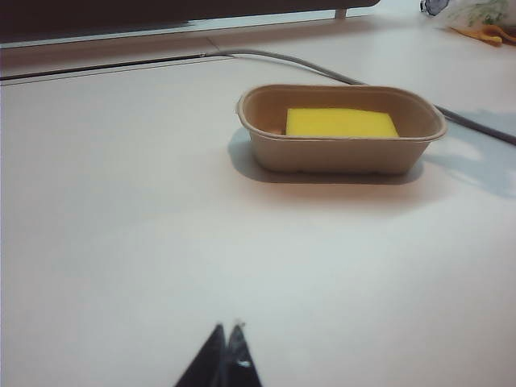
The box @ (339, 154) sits 0.24 metres from the gripper's fingertips.
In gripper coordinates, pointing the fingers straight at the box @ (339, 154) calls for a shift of 0.07 metres right and 0.04 metres down.
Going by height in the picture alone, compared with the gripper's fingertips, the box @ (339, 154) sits higher.
